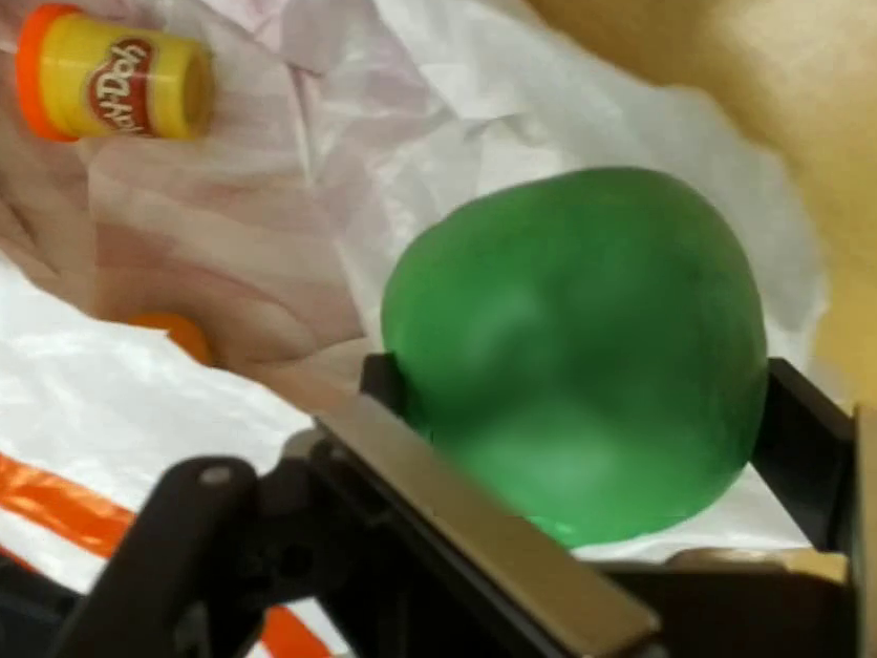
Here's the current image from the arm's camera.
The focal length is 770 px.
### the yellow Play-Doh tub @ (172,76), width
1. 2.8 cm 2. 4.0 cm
2

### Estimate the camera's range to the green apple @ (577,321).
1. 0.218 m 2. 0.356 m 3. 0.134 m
3

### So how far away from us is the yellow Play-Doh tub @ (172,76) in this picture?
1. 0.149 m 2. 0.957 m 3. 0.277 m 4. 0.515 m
3

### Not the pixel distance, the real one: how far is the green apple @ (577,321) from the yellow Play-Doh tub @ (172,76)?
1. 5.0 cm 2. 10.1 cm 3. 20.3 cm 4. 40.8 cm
3

